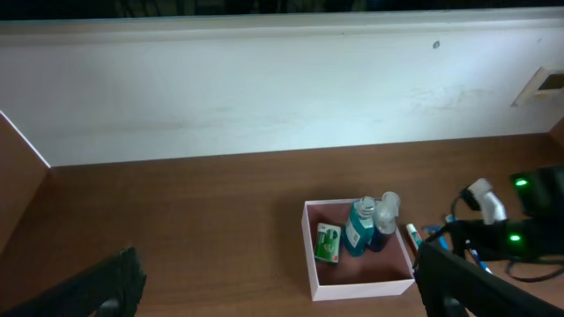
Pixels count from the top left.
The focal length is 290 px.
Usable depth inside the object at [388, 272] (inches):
3.6
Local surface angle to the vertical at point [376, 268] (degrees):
89
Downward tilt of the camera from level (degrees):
47
